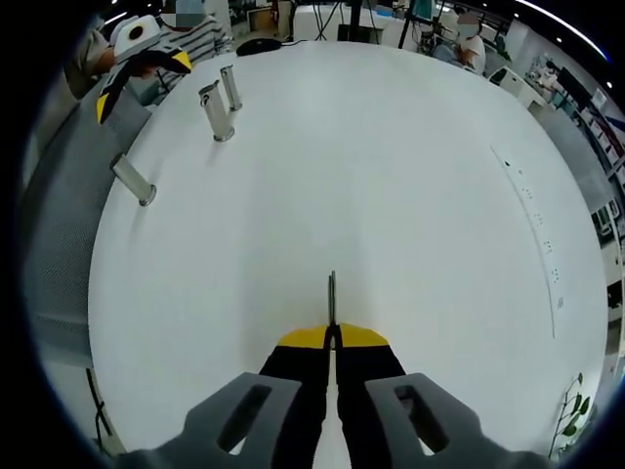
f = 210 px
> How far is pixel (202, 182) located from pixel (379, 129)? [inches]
7.6 inches.
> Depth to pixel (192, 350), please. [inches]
4.3 inches.
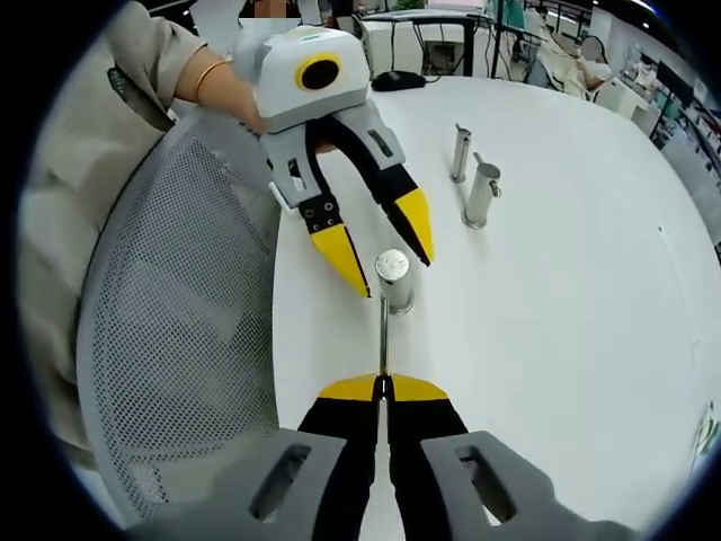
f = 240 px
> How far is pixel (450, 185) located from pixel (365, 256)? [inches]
4.8 inches.
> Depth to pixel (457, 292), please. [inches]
7.3 inches.
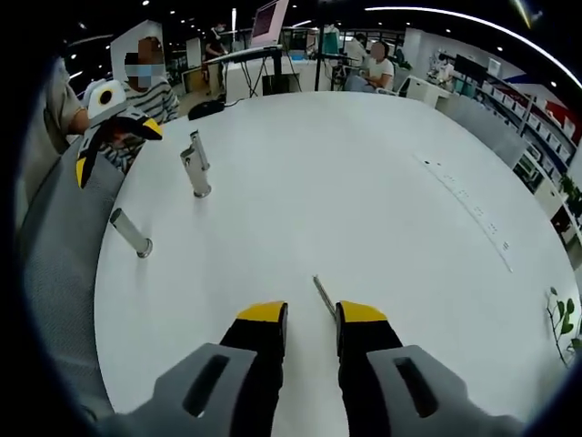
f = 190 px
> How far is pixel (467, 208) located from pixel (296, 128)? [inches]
13.8 inches.
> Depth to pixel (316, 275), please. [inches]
6.6 inches.
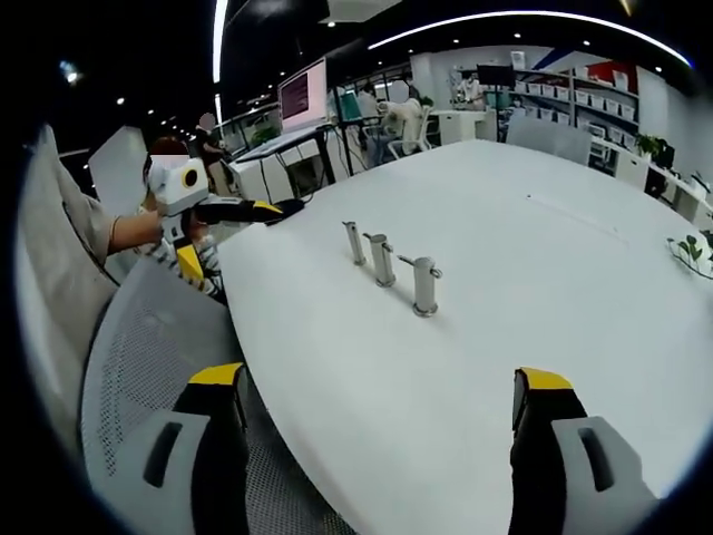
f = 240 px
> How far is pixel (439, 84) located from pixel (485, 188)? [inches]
217.9 inches.
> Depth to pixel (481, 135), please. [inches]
119.0 inches.
